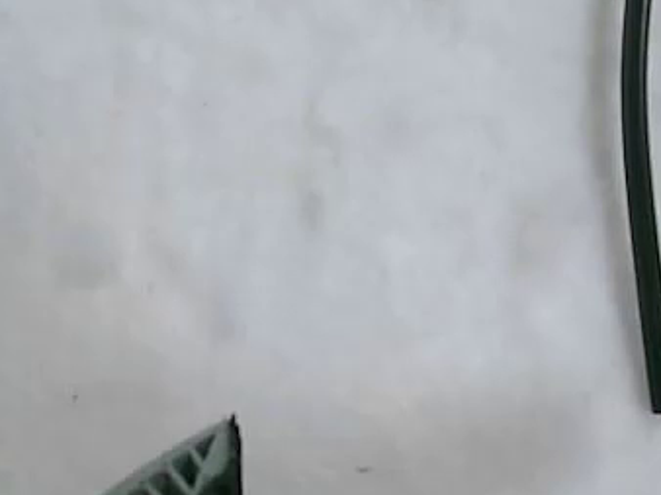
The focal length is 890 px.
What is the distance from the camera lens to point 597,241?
0.139m

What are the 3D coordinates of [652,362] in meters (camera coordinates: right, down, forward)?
(0.047, 0.017, 0.134)

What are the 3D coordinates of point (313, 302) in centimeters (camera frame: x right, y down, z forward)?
(-0.3, 0.9, 14.5)

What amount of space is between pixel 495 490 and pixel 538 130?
56 millimetres

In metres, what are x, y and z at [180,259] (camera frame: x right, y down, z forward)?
(-0.025, 0.002, 0.149)

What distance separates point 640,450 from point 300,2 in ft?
0.293

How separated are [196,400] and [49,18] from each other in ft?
0.240

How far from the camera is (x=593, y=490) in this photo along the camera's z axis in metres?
0.135

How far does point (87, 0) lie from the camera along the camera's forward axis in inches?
6.21

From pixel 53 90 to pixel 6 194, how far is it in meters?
0.020

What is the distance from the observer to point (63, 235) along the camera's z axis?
0.502ft

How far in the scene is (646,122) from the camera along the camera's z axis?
0.455 ft

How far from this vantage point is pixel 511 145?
5.63 inches

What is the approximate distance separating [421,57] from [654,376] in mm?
61

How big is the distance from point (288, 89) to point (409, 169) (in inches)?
0.97

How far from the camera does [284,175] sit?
0.486 ft

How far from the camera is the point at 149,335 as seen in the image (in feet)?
0.486

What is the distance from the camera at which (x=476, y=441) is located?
0.453 ft
